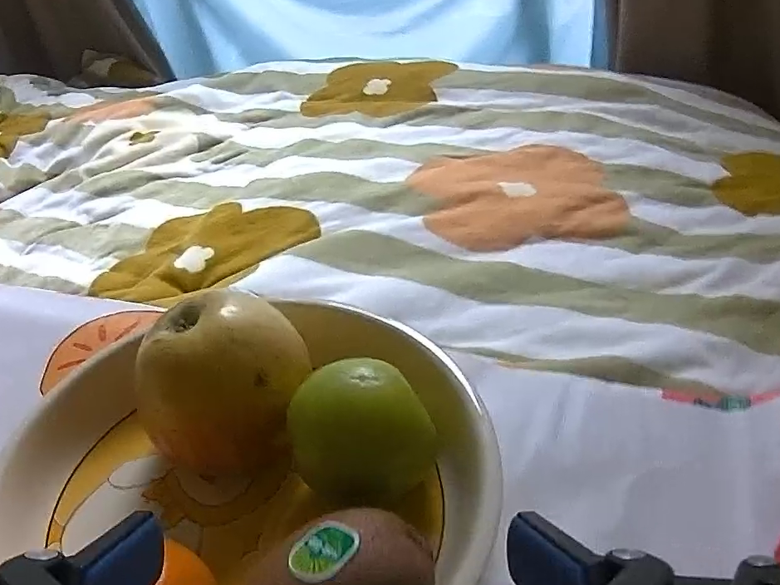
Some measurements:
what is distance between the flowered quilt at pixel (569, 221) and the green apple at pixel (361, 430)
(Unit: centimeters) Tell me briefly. Somewhere around 58.4cm.
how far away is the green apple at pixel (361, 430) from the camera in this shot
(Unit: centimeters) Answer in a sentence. The green apple at pixel (361, 430) sits about 20.2cm away.
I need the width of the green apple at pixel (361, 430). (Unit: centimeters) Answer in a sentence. My estimate is 4.8cm.
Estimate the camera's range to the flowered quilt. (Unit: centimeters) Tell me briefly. About 67.8cm from the camera.
